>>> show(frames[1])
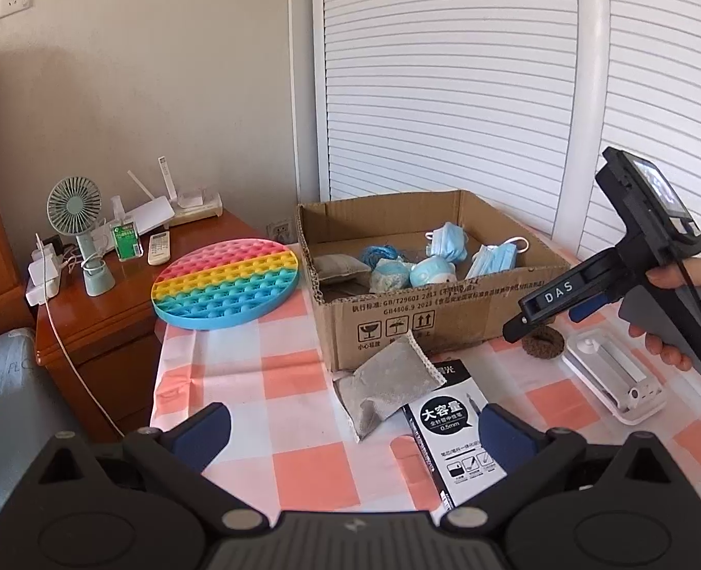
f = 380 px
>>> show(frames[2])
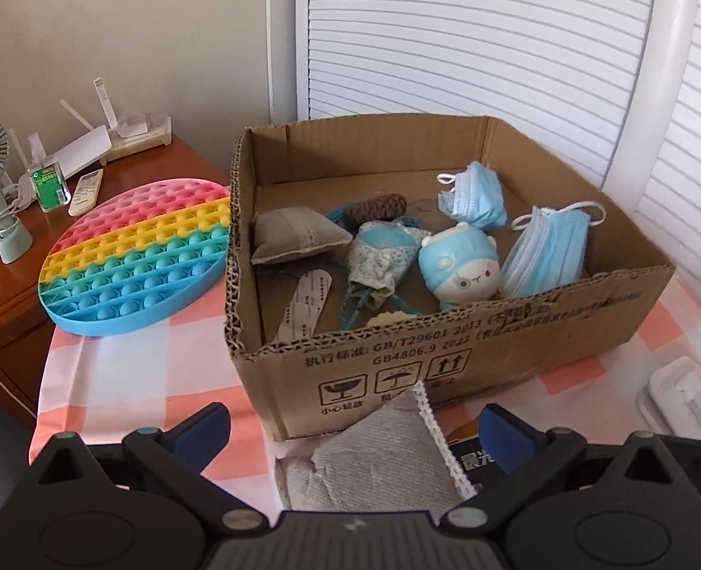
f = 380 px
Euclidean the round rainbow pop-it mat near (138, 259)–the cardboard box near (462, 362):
254 mm
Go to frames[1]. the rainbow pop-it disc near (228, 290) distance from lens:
445 mm
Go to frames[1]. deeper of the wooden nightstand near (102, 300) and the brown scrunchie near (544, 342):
the wooden nightstand
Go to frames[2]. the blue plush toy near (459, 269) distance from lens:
205 mm
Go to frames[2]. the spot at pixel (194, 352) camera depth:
225 mm
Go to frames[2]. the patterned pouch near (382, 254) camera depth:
228 mm
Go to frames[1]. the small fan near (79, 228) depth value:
536 mm
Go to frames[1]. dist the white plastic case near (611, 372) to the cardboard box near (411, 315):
204 mm
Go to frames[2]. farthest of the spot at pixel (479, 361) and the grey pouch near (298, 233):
the grey pouch near (298, 233)
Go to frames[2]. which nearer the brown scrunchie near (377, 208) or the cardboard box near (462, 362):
the cardboard box
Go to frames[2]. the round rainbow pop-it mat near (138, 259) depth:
276 mm
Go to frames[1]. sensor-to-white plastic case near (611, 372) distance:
294 mm
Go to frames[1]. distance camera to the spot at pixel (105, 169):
757 mm
